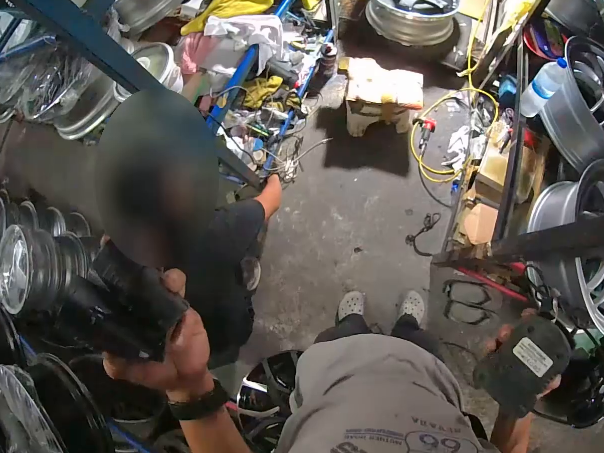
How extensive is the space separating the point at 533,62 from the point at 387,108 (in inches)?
24.83

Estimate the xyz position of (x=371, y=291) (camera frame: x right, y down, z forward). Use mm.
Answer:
(293, 270, 1250)

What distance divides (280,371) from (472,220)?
2.965 ft

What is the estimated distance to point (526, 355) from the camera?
251 mm

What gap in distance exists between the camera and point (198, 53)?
2.696ft

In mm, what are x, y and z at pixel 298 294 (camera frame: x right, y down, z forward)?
(-16, 292, 1296)

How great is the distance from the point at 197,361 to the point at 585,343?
1.257 metres

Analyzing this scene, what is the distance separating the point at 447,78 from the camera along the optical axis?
1.269m

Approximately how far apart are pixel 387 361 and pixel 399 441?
24.3 centimetres

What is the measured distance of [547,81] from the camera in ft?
1.867

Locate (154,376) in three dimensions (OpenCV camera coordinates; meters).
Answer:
(-0.147, 0.143, 0.249)

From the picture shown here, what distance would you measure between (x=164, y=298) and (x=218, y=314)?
0.775m

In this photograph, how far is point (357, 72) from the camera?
3.722 ft

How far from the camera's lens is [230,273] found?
95.4 centimetres

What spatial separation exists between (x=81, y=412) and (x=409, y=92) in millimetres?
1663

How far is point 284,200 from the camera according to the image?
4.535 ft

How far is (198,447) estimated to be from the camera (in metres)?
0.287

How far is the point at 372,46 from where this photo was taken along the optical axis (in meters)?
1.341
